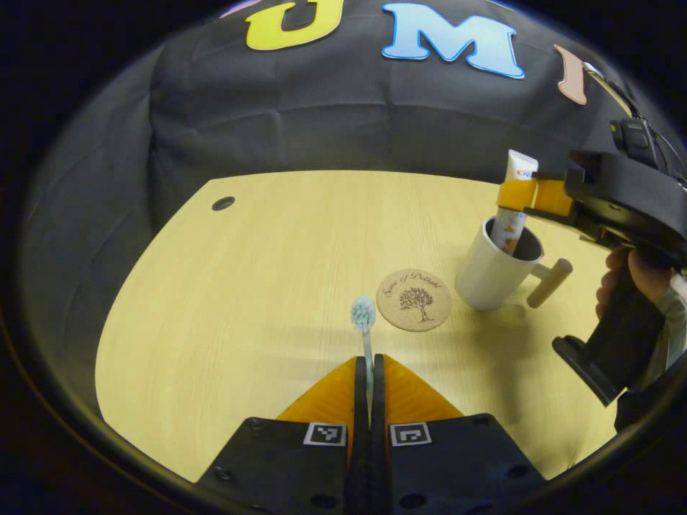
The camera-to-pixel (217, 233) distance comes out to forty-eight centimetres.
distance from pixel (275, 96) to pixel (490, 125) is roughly seventy-one centimetres
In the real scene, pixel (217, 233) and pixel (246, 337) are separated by thirty centimetres, point to point.
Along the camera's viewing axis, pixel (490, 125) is fifty-two centimetres out.
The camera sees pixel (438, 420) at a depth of six centimetres.
